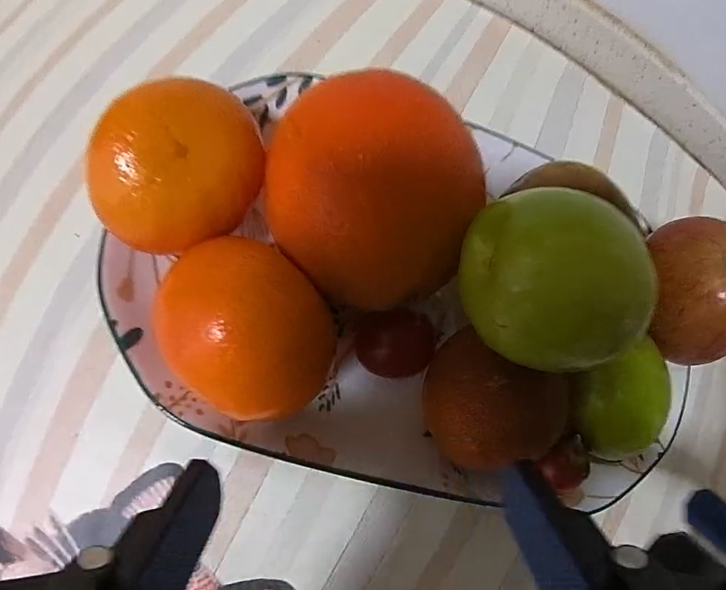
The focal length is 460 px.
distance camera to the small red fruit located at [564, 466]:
0.16 meters
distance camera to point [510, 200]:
0.12 meters
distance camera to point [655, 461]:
0.18 meters
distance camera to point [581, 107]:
0.25 meters
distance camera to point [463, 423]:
0.14 meters
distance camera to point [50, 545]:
0.15 meters
